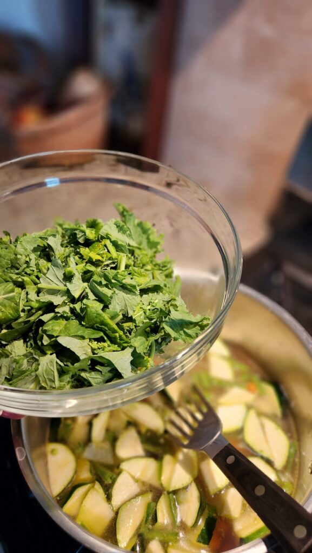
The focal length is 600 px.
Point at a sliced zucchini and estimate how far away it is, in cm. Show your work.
Position in the image: (60, 466)
Endpoints: (59, 443), (60, 492)
Size in the image = sqrt((60 - 59)^2 + (492 - 443)^2) = 49 px
Actual size: about 4.4 cm
Depth = focal length * actual size / size in the image = 600 * 4.4 / 49 = 53.9 cm
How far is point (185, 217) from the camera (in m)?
0.60
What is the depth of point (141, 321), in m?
0.49
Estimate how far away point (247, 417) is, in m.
0.57
